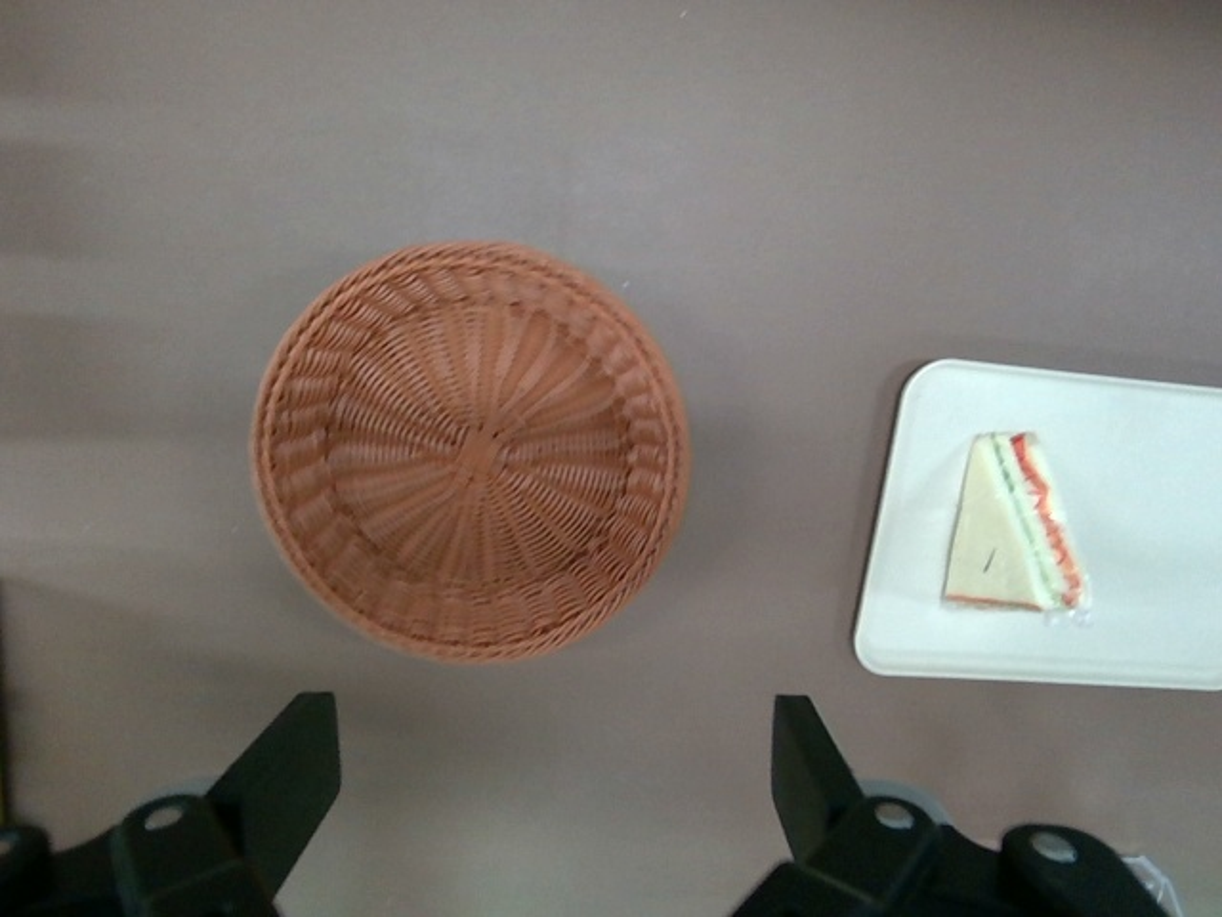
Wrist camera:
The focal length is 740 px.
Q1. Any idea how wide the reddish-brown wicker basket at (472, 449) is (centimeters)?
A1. It measures about 29.2 centimetres.

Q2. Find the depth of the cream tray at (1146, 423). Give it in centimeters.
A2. Maybe 60.2 centimetres.

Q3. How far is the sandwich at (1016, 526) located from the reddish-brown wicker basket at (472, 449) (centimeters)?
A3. approx 40.2 centimetres

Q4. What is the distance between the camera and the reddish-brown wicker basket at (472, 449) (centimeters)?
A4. 54.1 centimetres.

